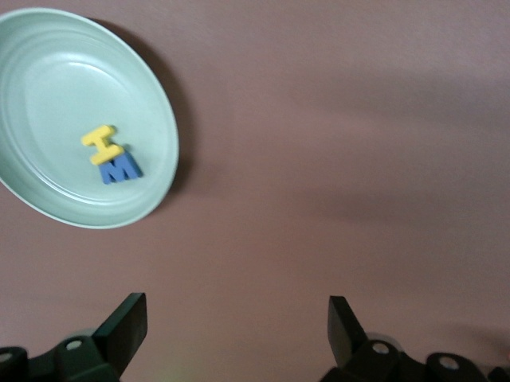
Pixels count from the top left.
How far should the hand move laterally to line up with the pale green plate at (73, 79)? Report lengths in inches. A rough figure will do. left by 6 inches
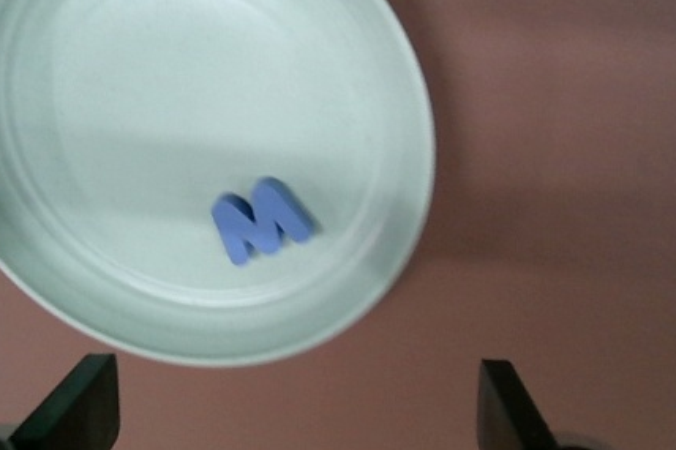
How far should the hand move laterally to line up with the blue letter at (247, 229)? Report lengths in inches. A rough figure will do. left by 1 inch
